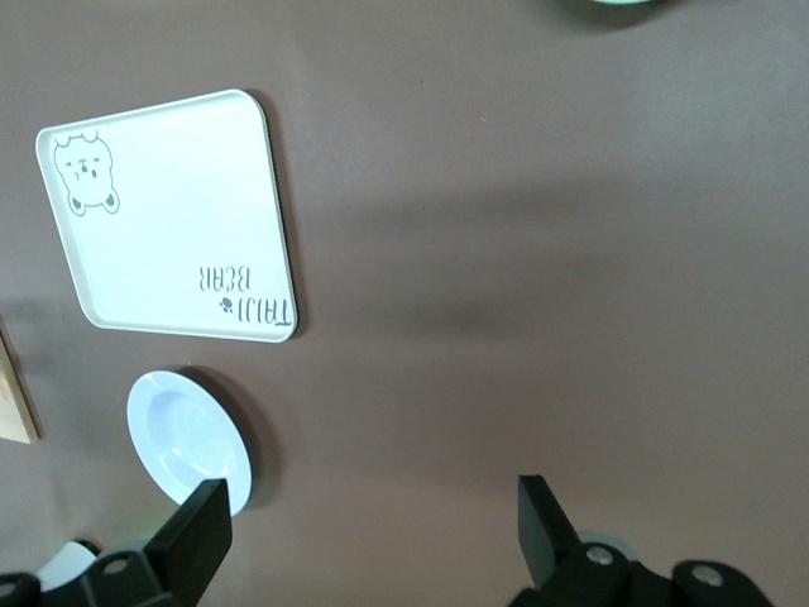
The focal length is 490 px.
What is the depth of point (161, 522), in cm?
79.7
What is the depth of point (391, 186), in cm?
45.2
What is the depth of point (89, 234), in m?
0.649
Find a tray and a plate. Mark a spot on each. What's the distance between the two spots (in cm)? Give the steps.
Tray: pixel (164, 195), depth ≈ 57.1 cm
Plate: pixel (186, 441), depth ≈ 68.6 cm
Offset in the image plane ≈ 32.3 cm
Depth offset = 68.6 - 57.1 = 11.5 cm
Total distance = sqrt(offset in the image plane^2 + depth offset^2) = sqrt(32.3^2 + 11.5^2) = 34.3 cm
